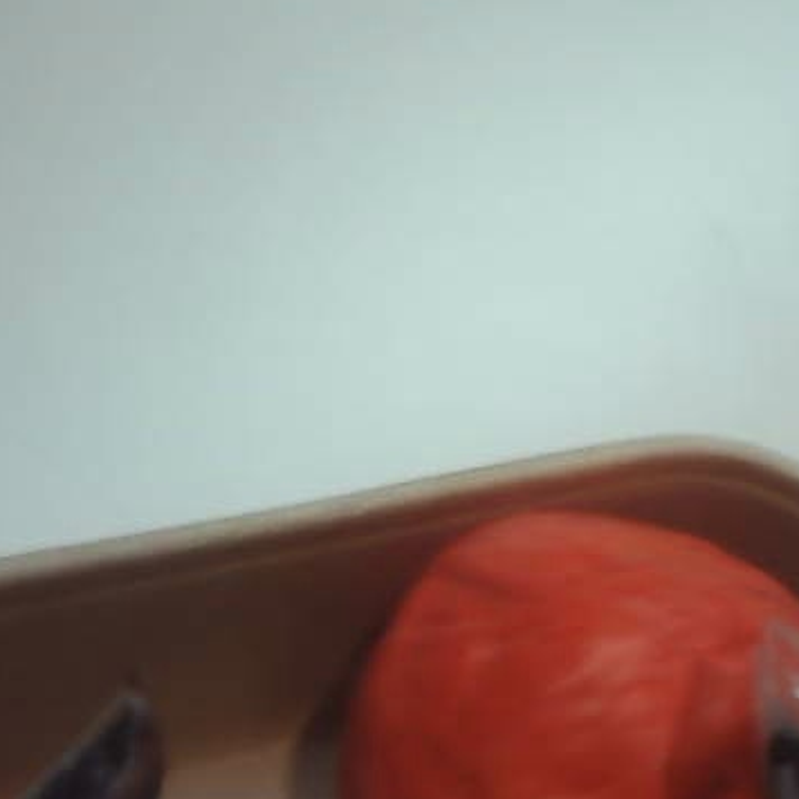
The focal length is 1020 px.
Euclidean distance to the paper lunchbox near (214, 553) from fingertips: 7 cm.
